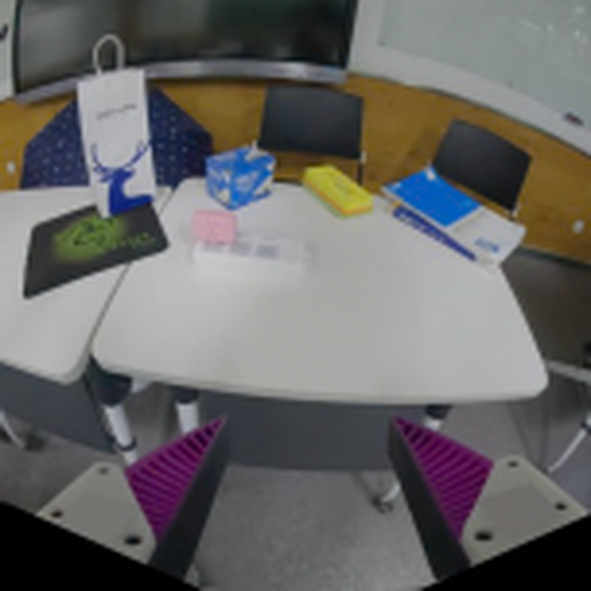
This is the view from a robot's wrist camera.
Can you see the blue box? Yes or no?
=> yes
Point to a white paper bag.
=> (118, 134)
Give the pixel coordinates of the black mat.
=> (91, 254)
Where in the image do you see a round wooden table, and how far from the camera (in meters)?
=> I don't see any round wooden table in this image.
